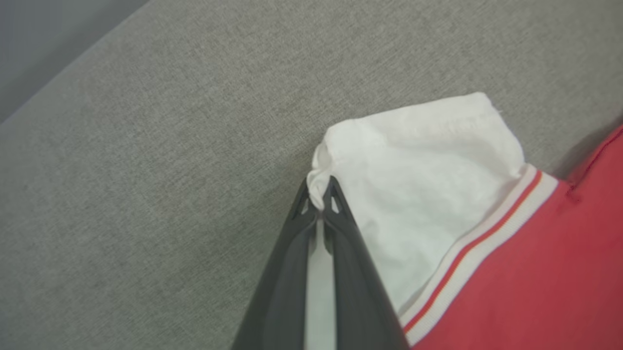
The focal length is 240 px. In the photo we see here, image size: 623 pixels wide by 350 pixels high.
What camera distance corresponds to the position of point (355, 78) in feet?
0.388

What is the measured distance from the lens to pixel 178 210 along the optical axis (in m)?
0.116

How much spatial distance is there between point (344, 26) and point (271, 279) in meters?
0.119

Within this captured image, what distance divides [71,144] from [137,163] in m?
0.037

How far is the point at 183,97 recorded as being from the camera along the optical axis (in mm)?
116

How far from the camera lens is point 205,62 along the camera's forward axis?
117 millimetres

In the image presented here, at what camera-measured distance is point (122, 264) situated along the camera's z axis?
115mm

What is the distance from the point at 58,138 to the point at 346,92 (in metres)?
0.149

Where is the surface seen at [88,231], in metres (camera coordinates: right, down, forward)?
(-0.111, 0.033, 0.115)

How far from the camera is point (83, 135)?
116 millimetres

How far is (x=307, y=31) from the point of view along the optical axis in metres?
0.118

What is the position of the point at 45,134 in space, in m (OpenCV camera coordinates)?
(-0.137, -0.017, 0.115)

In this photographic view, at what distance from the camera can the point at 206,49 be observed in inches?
4.62

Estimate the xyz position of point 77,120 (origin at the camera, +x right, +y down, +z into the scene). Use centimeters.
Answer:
(-11.9, -2.4, 11.6)

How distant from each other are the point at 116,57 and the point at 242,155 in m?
0.083

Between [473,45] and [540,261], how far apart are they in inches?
4.77

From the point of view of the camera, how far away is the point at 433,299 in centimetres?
11.4

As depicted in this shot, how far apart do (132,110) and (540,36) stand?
0.220 meters
